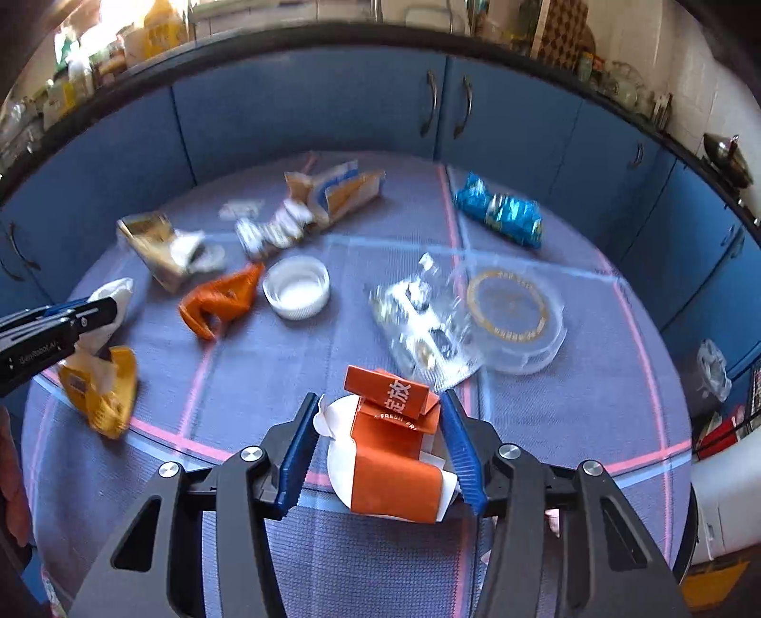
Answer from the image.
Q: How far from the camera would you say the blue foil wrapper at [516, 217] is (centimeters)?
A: roughly 20.9cm
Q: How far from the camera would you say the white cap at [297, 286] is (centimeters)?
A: roughly 17.9cm
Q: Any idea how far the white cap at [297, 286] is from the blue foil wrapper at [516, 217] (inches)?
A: roughly 7.0in
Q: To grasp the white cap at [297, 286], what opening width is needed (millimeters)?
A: roughly 41mm
